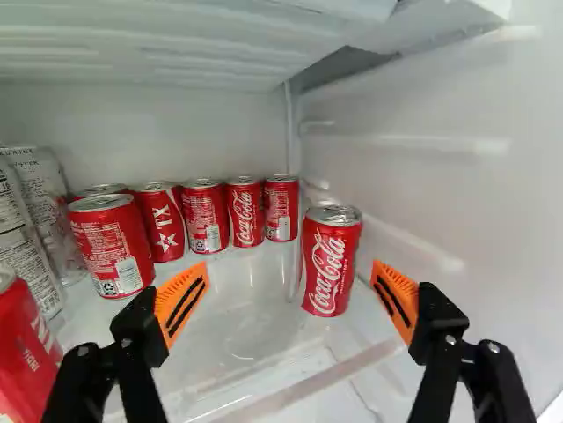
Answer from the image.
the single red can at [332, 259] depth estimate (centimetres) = 17.6
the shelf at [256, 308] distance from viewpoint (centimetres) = 40.3
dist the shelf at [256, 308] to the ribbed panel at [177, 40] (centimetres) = 39.4
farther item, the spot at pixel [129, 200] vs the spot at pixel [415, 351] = spot at pixel [129, 200]
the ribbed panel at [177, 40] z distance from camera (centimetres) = 13.7
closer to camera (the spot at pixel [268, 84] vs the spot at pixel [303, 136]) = spot at pixel [268, 84]
